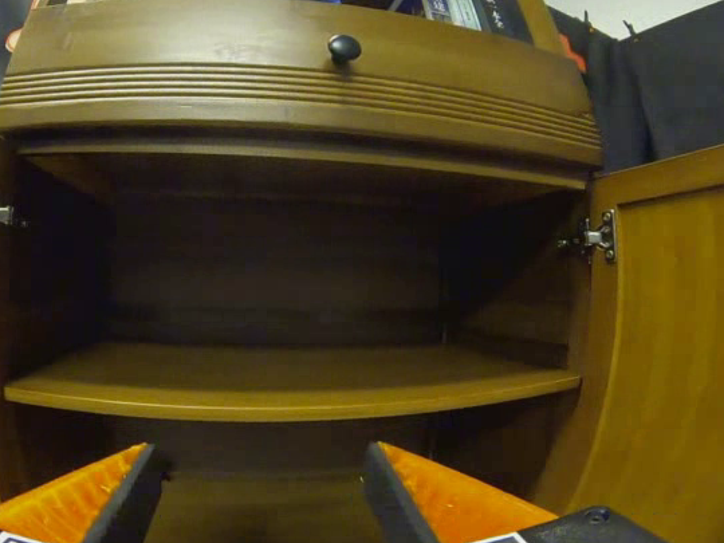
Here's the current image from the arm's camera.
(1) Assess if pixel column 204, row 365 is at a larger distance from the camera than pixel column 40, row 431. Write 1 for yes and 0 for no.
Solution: 1
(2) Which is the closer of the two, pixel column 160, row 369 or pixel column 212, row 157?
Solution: pixel column 212, row 157
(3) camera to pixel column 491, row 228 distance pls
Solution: 56.7 cm
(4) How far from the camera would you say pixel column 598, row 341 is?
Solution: 37.2 cm
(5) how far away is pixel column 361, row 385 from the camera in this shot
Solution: 38.8 cm
